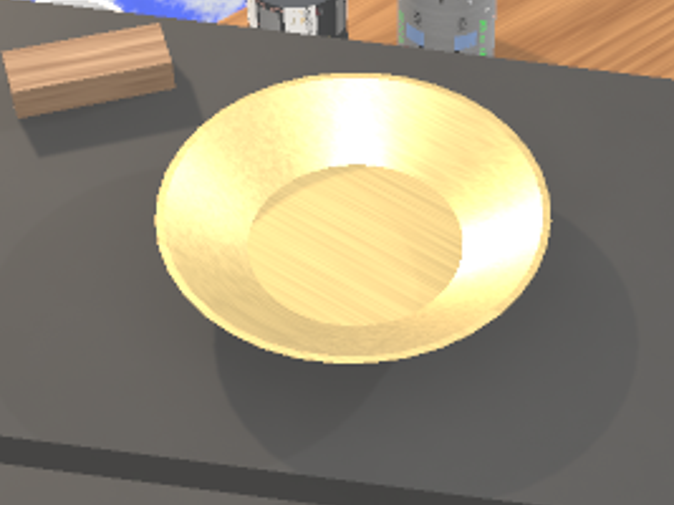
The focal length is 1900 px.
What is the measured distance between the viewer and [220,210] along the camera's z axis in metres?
0.73

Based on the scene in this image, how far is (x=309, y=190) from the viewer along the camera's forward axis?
2.440 ft

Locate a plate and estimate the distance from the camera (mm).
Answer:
[352,218], 734 mm

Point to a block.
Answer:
(89, 69)

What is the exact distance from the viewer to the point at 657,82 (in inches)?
30.93

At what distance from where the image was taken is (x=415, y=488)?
655 mm

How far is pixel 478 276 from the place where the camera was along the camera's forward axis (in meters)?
0.71

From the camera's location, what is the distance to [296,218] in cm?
73.4

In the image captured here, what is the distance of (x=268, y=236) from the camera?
0.73 metres

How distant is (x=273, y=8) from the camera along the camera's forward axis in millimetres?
976
